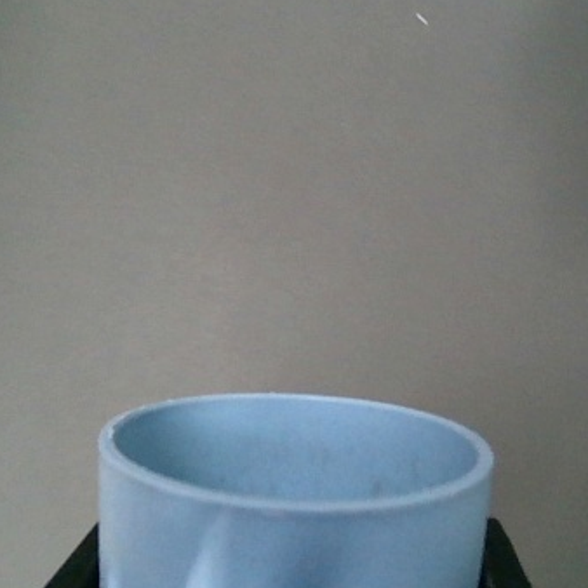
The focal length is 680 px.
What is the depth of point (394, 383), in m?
0.454
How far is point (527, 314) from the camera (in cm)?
43.0
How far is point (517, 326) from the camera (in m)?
0.433
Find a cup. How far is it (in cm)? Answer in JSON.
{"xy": [291, 538], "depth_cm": 10.3}
